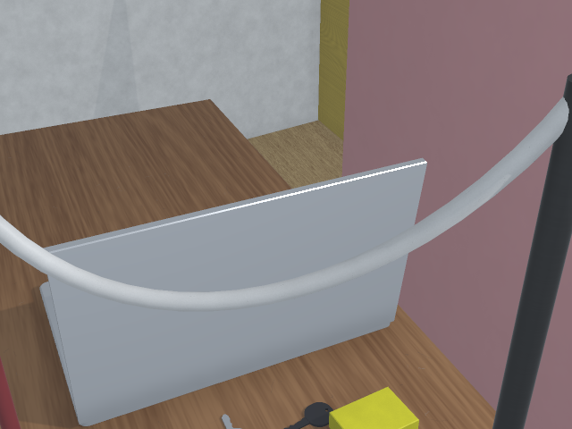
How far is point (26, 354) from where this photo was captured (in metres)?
0.767

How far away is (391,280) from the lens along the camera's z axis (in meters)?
0.751

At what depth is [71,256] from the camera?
0.553m

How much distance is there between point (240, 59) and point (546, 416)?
224.6 cm

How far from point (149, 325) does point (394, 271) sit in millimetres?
259

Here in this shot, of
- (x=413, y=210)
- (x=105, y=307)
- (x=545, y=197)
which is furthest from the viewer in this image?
(x=413, y=210)

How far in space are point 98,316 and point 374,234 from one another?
268 mm

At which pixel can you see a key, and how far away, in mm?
(314, 416), 689 mm

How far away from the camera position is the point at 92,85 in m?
2.751

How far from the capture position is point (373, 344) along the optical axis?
0.779 m

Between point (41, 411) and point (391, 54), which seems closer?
point (41, 411)

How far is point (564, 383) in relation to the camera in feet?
3.455

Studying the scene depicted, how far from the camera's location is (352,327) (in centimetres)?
77.2

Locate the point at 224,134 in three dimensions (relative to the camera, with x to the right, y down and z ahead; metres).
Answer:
(-0.104, -0.136, 1.226)

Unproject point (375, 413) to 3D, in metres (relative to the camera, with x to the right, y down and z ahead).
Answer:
(0.083, 0.185, 0.669)

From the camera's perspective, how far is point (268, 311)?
2.281 ft

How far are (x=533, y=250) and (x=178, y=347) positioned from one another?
0.376 meters

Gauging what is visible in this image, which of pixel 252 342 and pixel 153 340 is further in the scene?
pixel 252 342
